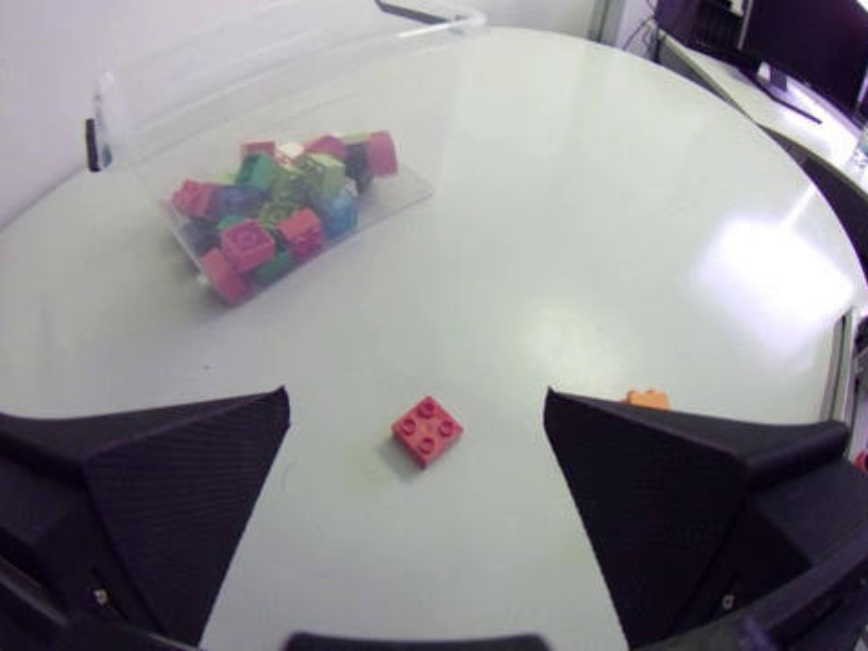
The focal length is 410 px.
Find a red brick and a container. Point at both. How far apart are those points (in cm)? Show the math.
Red brick: at (427, 431), depth ≈ 23.6 cm
Container: at (127, 91), depth ≈ 25.1 cm
Offset in the image plane ≈ 35.5 cm
Depth offset = 25.1 - 23.6 = 1.5 cm
Straight-line distance = √(offset in the image plane² + depth offset²) = √(35.5² + 1.5²) = 35.5 cm
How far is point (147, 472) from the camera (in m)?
0.05
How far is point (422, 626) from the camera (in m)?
0.18
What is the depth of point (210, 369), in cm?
27.6
